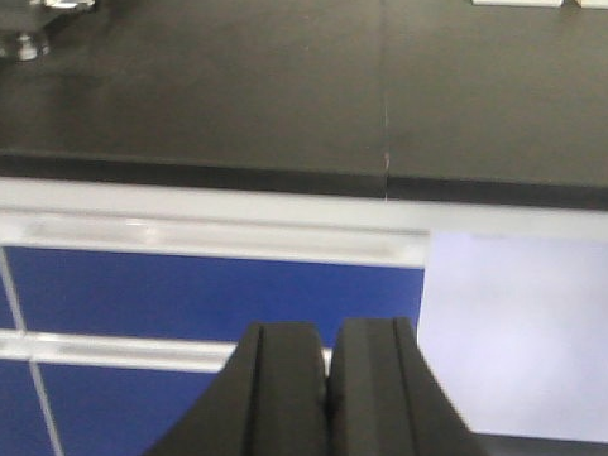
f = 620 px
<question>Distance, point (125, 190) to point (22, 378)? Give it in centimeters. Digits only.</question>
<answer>29.3</answer>
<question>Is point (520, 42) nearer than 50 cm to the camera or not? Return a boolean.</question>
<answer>false</answer>
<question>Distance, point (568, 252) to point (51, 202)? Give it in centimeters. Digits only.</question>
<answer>74.2</answer>
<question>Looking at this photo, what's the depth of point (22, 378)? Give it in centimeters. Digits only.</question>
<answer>68.5</answer>
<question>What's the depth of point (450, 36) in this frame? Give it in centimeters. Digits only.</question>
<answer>78.0</answer>
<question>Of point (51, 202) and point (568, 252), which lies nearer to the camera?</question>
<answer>point (51, 202)</answer>
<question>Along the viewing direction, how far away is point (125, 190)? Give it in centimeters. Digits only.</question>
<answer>52.3</answer>
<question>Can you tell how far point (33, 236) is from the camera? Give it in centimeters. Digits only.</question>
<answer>58.0</answer>
